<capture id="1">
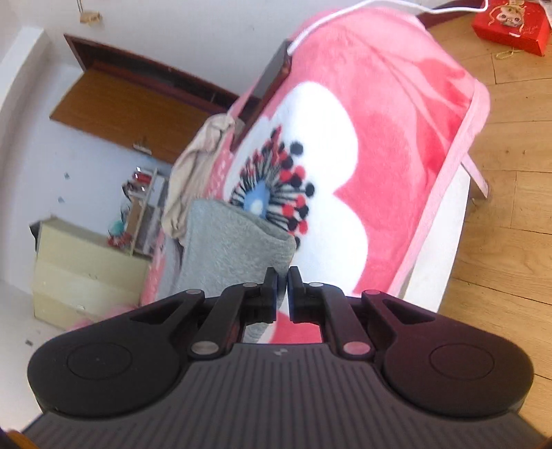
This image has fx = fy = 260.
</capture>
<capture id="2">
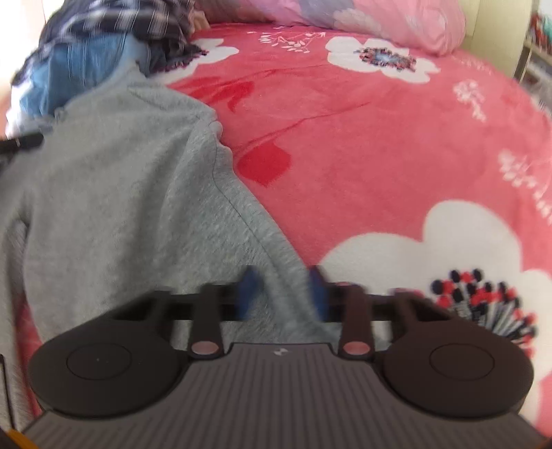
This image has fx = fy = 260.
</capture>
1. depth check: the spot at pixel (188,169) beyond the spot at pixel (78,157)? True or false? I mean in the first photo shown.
false
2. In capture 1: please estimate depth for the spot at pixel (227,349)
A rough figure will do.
Roughly 60 millimeters.
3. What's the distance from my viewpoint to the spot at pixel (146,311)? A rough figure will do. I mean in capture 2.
About 75 millimeters.
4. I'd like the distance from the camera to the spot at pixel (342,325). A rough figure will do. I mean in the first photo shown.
I'd estimate 70 millimeters.
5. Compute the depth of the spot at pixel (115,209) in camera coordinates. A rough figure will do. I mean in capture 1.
2346 millimeters or so.
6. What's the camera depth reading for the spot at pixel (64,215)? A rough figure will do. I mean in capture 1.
Close to 2070 millimeters.
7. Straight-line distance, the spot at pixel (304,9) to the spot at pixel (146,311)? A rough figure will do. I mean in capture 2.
~611 millimeters
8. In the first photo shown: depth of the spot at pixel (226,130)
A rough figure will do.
The depth is 450 millimeters.
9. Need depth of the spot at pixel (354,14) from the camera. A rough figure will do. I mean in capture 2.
The camera is 405 millimeters from the spot at pixel (354,14).
